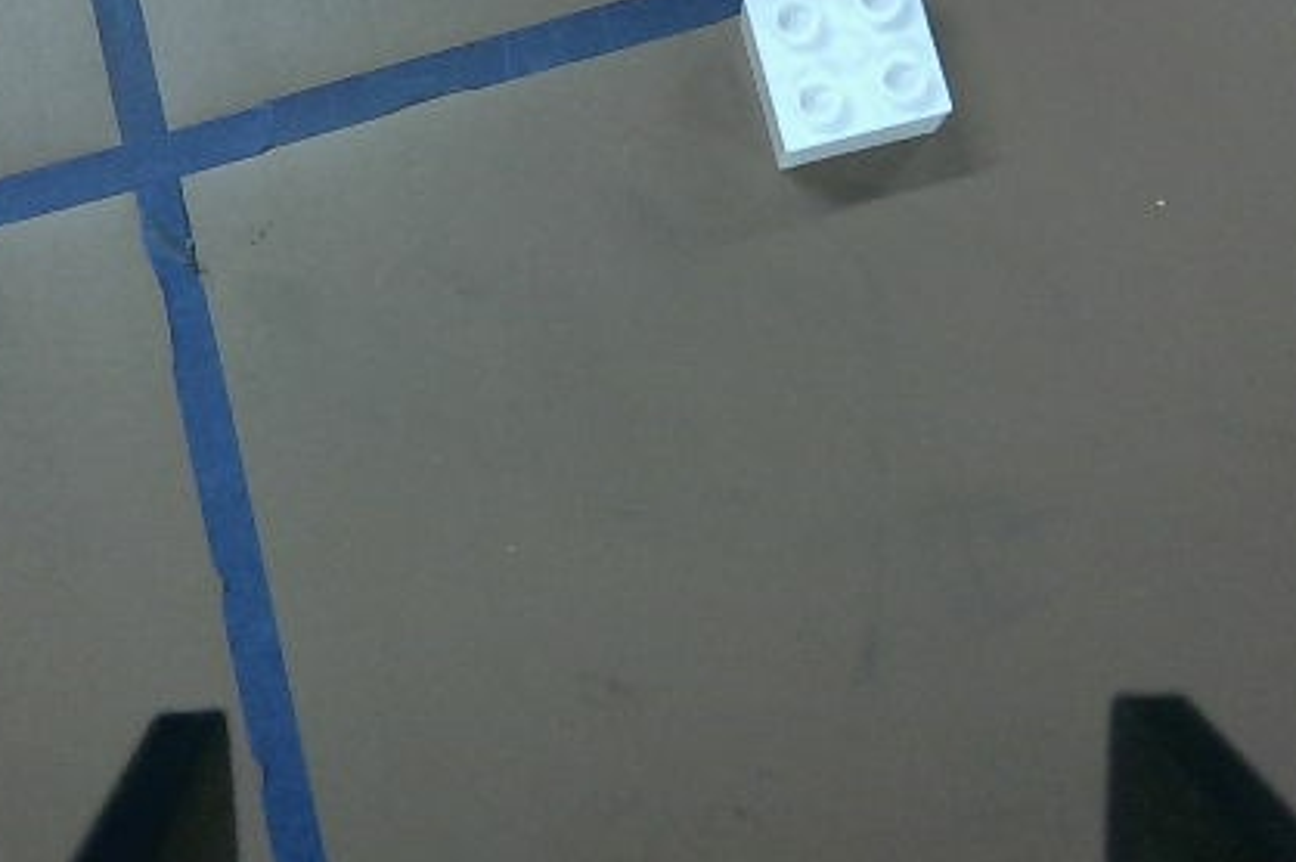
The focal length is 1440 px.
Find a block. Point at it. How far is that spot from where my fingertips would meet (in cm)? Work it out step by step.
Where the fingertips would meet: pixel (661, 739), depth ≈ 16.0 cm
Block: pixel (841, 41), depth ≈ 26.9 cm
Ahead = object depth − fingertip depth = 26.9 − 16.0 = 10.9 cm
Right of the fingertips ≈ 4.2 cm
Down from the fingertips ≈ -9.1 cm
Distance = √(ahead² + right² + down²) = √(10.9² + 4.2² + (-9.1)²) = 14.8 cm
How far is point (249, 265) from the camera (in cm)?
29.3
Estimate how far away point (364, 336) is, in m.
0.29
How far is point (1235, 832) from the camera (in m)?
0.12
